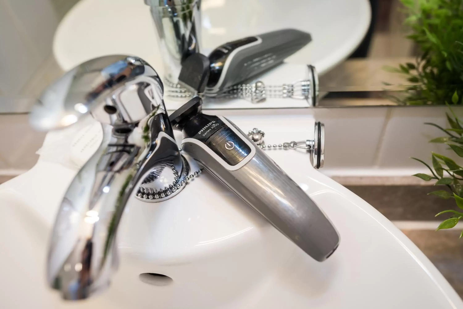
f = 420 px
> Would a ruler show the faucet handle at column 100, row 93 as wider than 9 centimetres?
No.
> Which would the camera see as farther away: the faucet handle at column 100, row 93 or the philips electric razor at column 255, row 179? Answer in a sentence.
Of the two, the faucet handle at column 100, row 93 and the philips electric razor at column 255, row 179, the farther is the philips electric razor.
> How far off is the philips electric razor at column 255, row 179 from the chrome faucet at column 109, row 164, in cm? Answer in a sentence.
A straight line from the chrome faucet at column 109, row 164 to the philips electric razor at column 255, row 179 would be 10.8 centimetres long.
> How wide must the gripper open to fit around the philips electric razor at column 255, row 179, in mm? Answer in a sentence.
From the image, the width of the philips electric razor at column 255, row 179 is estimated at 37 millimetres.
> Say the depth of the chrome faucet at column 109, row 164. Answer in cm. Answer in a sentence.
The chrome faucet at column 109, row 164 has a depth from the camera of 27.9 centimetres.
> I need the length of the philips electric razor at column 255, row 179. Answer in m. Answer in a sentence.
Physically, the philips electric razor at column 255, row 179 is about 0.162 metres in length.
